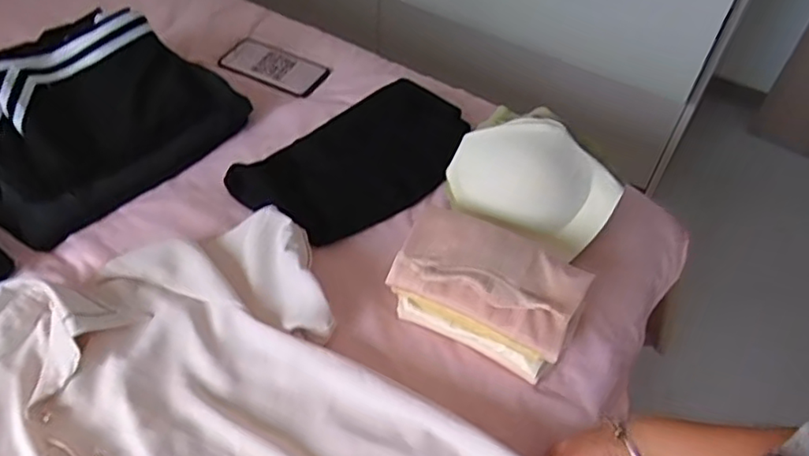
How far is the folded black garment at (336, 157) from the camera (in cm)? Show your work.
Edges: (251, 209), (453, 106)
True size across the view ≈ 28.9 cm
Apparent size = √((453 − 251)² + (209 − 106)²) = 227 px
Focal length ≈ 630 px
Depth = focal length × true size ÷ apparent size = 630 × 28.9 ÷ 227 = 80.2 cm
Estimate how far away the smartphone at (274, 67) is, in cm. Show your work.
Edges: (229, 49), (319, 85)
True size across the view ≈ 15.0 cm
Apparent size = √((319 − 229)² + (85 − 49)²) = 97 px
Depth = focal length × true size ÷ apparent size = 630 × 15.0 ÷ 97 = 97.4 cm
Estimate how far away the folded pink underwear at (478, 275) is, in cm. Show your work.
Edges: (407, 238), (573, 317)
True size across the view ≈ 19.0 cm
Apparent size = √((573 − 407)² + (317 − 238)²) = 184 px
Depth = focal length × true size ÷ apparent size = 630 × 19.0 ÷ 184 = 65.1 cm
